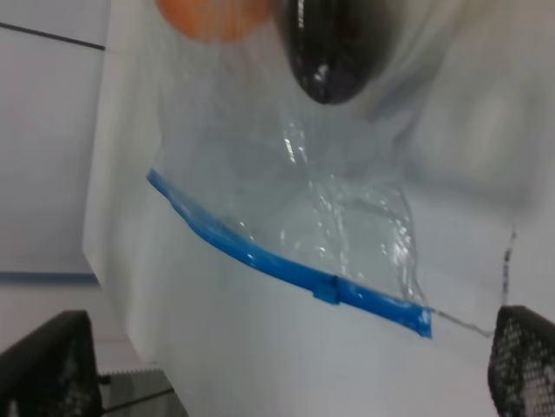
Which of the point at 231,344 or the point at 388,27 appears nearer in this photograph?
the point at 388,27

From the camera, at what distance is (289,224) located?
0.33m

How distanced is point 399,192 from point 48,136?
2.533ft

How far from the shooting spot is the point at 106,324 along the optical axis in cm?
140.0

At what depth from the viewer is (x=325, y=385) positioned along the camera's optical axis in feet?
0.95

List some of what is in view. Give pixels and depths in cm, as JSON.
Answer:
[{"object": "zipper strip", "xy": [286, 270], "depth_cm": 21.9}, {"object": "small slider", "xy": [326, 290], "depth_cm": 20.3}]

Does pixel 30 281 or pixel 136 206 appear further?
pixel 30 281

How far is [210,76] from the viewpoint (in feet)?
1.52

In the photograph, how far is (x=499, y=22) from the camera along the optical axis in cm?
20.9

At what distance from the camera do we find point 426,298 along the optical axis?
23.2 cm

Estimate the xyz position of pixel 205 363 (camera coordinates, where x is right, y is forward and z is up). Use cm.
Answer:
(-5.7, 43.1, -12.5)

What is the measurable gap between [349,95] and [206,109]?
22.1cm

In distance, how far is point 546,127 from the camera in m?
0.19

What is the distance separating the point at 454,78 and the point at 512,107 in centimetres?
3.4

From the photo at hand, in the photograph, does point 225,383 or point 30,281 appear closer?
point 225,383

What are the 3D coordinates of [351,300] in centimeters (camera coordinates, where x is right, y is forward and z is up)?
(2.8, 19.4, -3.3)

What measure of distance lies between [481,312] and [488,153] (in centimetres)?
6.3

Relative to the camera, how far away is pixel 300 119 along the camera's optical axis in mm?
331
